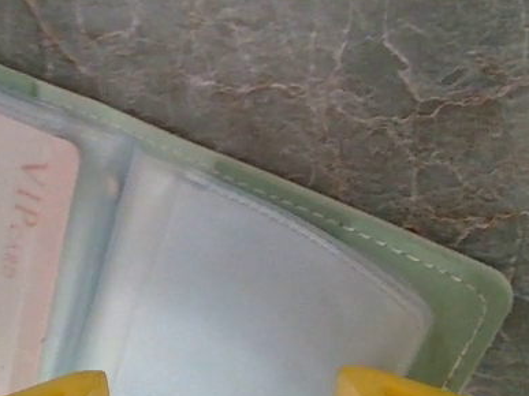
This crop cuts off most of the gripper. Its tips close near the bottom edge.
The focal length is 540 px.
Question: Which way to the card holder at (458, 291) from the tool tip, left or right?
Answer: right

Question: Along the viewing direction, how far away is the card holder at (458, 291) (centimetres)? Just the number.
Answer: 9.8

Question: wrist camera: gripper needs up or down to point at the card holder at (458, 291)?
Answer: up

